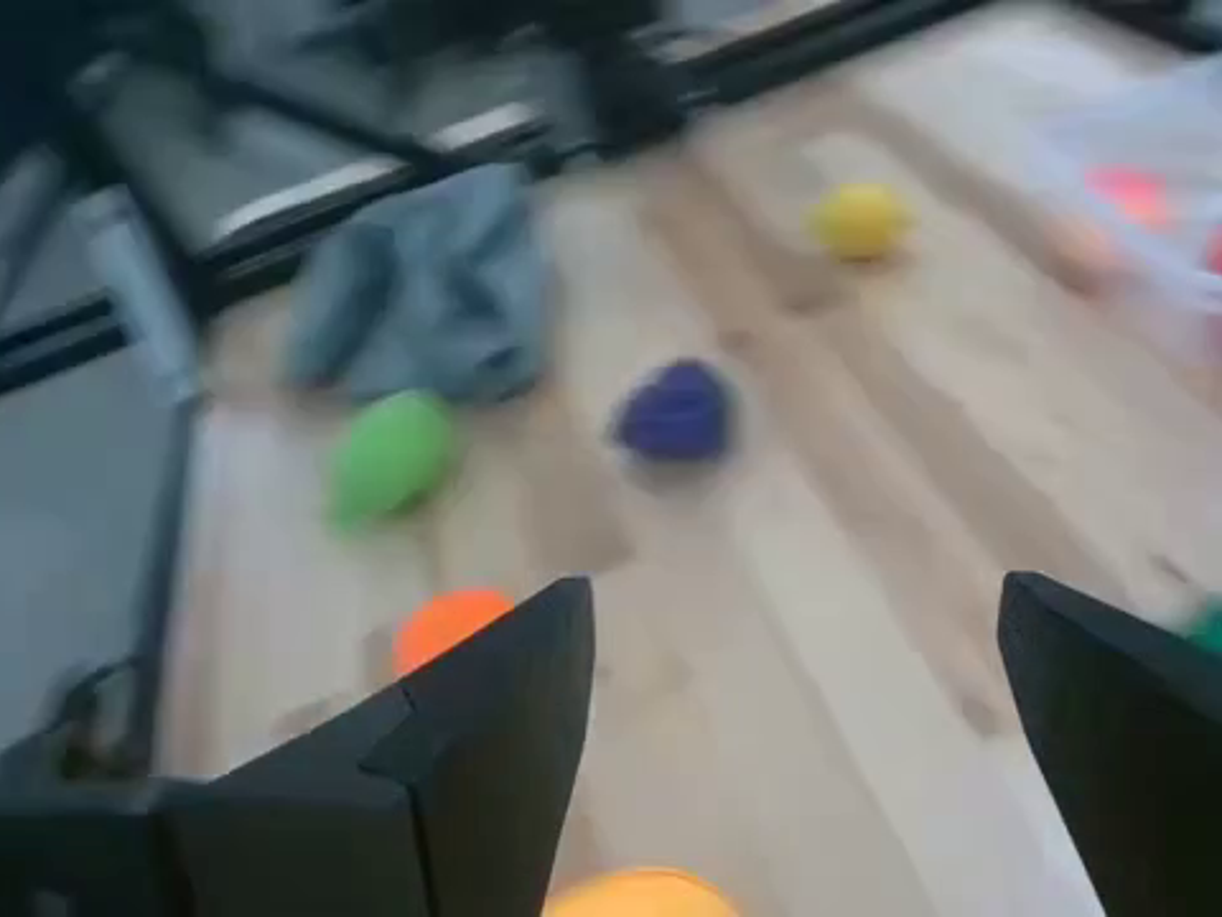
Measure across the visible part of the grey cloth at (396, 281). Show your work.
Actual size ≈ 16.4 cm
Opposite edges: (298, 279), (547, 285)
Size in pixels = sqrt((547 - 298)^2 + (285 - 279)^2) = 249 px
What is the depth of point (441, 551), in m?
0.41
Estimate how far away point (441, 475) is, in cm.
45.4
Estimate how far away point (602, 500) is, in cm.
41.5
